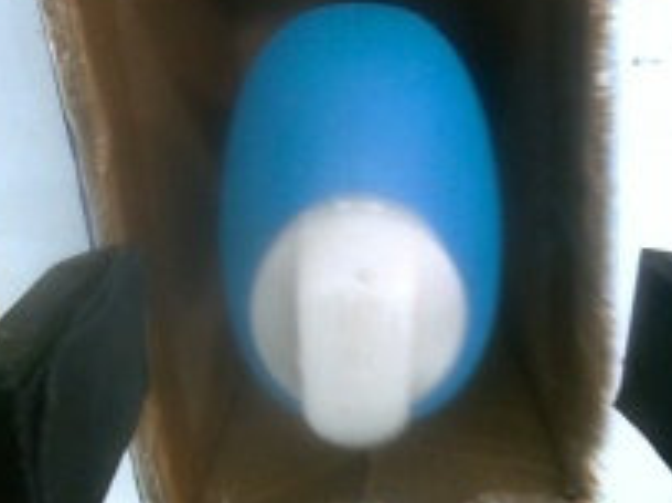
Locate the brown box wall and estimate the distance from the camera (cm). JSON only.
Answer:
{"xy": [110, 94], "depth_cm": 14.4}

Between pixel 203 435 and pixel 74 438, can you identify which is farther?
pixel 203 435

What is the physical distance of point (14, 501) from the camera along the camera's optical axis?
0.221ft

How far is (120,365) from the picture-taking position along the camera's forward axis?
0.09 m

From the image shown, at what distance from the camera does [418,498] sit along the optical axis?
161 mm

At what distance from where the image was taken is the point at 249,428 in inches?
7.45

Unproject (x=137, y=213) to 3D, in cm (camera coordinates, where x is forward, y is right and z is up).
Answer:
(15.2, -4.2, 0.8)

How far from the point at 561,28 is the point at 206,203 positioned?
4.42 inches

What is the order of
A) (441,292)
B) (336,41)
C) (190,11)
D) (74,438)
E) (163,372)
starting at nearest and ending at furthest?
(74,438) < (441,292) < (336,41) < (163,372) < (190,11)

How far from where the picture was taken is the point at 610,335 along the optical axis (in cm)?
14.1

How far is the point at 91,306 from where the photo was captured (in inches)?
3.22

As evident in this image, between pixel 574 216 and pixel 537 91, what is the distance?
3.4 cm

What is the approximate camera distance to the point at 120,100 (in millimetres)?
149

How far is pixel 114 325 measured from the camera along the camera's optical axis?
8.7 cm

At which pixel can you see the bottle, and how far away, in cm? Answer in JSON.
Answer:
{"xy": [362, 143], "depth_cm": 12.1}

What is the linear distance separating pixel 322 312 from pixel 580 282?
5.8cm

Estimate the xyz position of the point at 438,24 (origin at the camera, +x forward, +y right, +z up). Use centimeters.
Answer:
(27.6, 3.9, 8.7)

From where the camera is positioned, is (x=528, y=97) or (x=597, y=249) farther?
(x=528, y=97)

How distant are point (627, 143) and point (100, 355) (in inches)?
10.08
